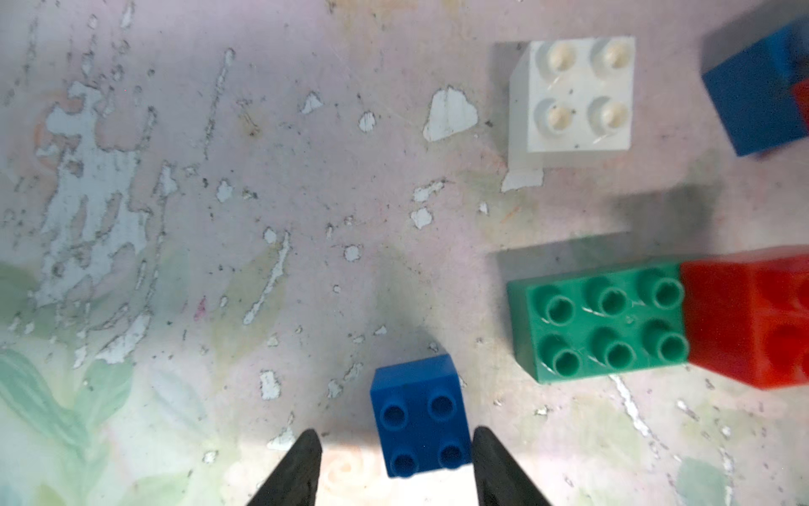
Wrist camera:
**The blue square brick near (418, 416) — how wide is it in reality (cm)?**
3 centimetres

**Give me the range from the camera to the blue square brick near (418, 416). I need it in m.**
0.09 metres

